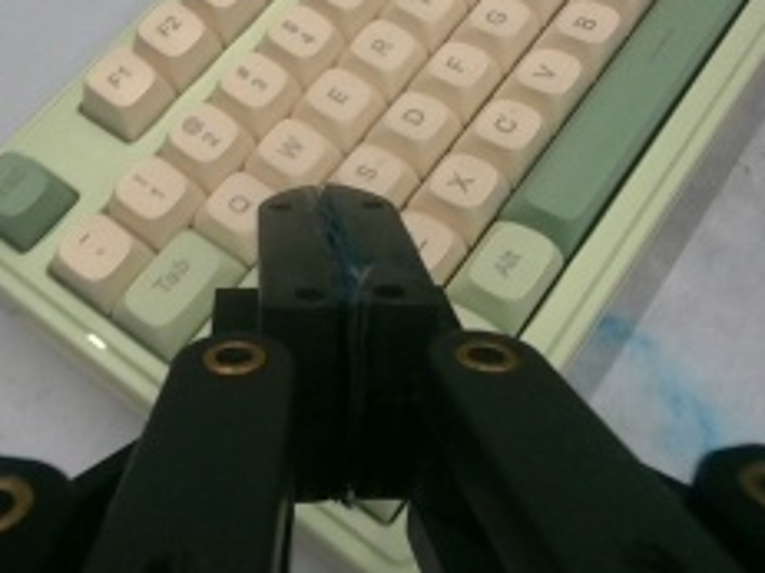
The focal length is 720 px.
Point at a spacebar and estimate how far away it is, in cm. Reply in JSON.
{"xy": [558, 203], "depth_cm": 15.7}
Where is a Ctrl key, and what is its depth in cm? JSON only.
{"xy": [24, 200], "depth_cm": 16.5}
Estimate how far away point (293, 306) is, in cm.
8.3
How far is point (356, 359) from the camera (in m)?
0.085
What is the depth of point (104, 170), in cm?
17.7
